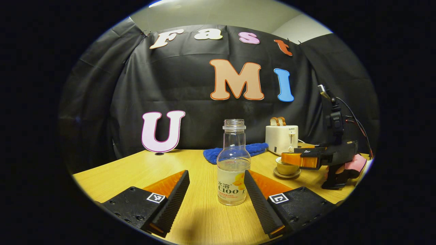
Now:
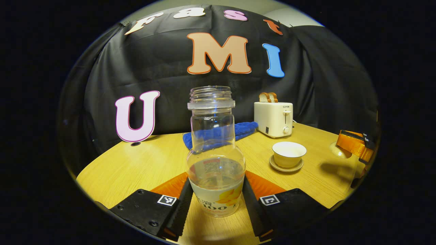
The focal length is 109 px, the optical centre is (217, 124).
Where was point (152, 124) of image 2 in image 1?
[176, 139]
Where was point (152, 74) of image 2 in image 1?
[179, 96]
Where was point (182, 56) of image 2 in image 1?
[205, 82]
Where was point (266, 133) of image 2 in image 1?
[274, 152]
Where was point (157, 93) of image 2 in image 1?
[183, 113]
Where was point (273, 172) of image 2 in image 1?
[276, 178]
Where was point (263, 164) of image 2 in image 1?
[268, 173]
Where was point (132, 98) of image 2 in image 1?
[159, 114]
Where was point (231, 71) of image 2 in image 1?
[247, 98]
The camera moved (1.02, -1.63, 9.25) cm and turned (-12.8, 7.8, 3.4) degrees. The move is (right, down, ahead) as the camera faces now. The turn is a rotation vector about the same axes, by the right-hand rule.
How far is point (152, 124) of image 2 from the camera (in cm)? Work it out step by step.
Same point in image 1: (176, 139)
Lens distortion: too large to triangulate
Depth: about 46.3 cm
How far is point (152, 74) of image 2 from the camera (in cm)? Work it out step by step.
Same point in image 1: (179, 96)
Lens distortion: too large to triangulate
Depth: about 44.9 cm
